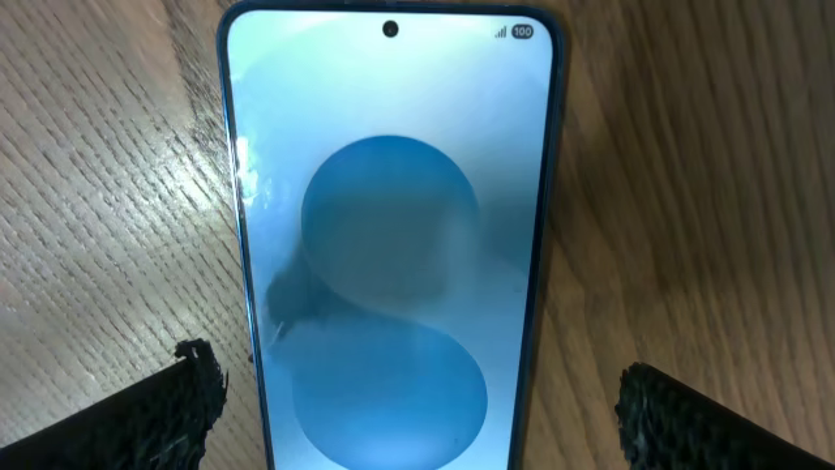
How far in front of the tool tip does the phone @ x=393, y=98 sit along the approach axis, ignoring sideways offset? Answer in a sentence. Projected onto the approach axis, the distance from the fingertips to the phone @ x=393, y=98 comes to 2.8cm.
